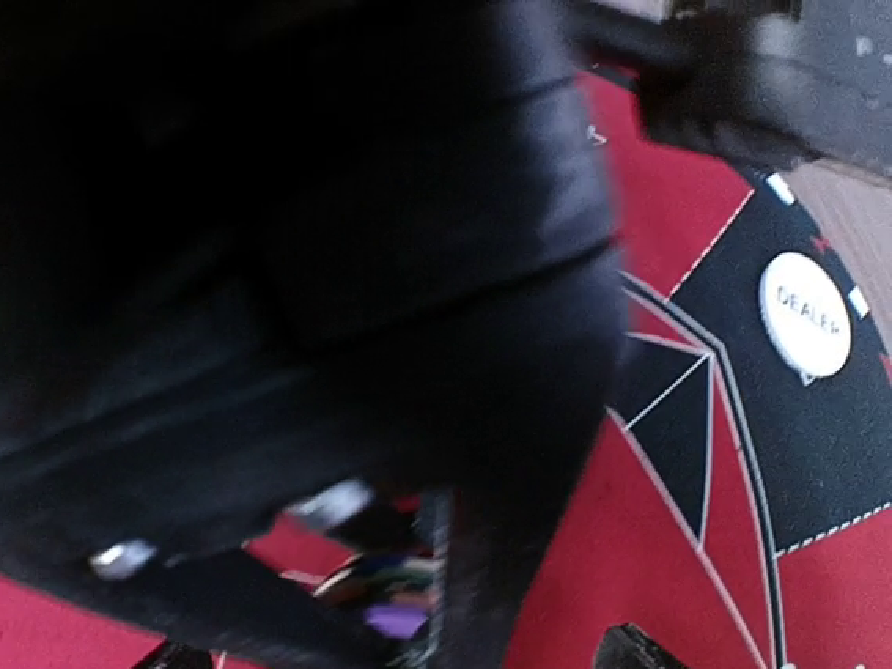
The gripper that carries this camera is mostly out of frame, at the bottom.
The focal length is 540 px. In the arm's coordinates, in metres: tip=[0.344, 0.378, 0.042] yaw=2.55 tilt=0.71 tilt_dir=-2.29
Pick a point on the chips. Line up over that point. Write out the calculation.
Chips: at (392, 595)
Where the gripper would land: (404, 661)
Error right in the image ≈ -0.003 m
Error up in the image ≈ 0.015 m
Image right, in the arm's axes = (cos(yaw), sin(yaw)) = (cos(2.55), sin(2.55)) = (-0.830, 0.558)
Image up, in the arm's axes = (-sin(yaw), cos(yaw)) = (-0.558, -0.830)
Move = error right * image right + error up * image up = -0.003 * (-0.830, 0.558) + 0.015 * (-0.558, -0.830) = (-0.006, -0.014) m
New position = tip + move = (0.344, 0.378) + (-0.006, -0.014) = (0.338, 0.364) m
Length of the move = sqrt((-0.006)^2 + (-0.014)^2) = 0.015 m
Lined up to begin with (within 0.02 m)? 0.015 < 0.02, so yes
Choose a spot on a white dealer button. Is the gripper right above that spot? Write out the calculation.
White dealer button: at (804, 315)
Where the gripper would land: (404, 661)
Error right in the image ≈ 0.151 m
Error up in the image ≈ 0.088 m
Image right, in the arm's axes = (cos(yaw), sin(yaw)) = (cos(2.55), sin(2.55)) = (-0.830, 0.558)
Image up, in the arm's axes = (-sin(yaw), cos(yaw)) = (-0.558, -0.830)
Move = error right * image right + error up * image up = 0.151 * (-0.830, 0.558) + 0.088 * (-0.558, -0.830) = (-0.174, 0.011) m
New position = tip + move = (0.344, 0.378) + (-0.174, 0.011) = (0.170, 0.389) m
Length of the move = sqrt((-0.174)^2 + 0.011^2) = 0.174 m
Lined up (within 0.02 m)? 0.174 >= 0.02, so no
